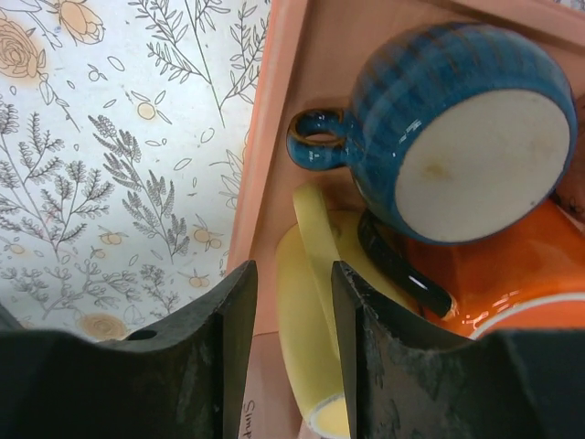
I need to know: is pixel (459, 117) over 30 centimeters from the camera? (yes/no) No.
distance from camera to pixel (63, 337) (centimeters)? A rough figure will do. About 3 centimeters.
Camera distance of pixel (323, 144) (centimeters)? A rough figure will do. Around 14 centimeters.
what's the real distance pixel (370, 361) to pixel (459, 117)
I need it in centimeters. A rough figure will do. Just about 8 centimeters.
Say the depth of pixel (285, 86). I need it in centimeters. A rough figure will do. About 15 centimeters from the camera.
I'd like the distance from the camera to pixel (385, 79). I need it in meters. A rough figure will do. Somewhere near 0.13 meters.
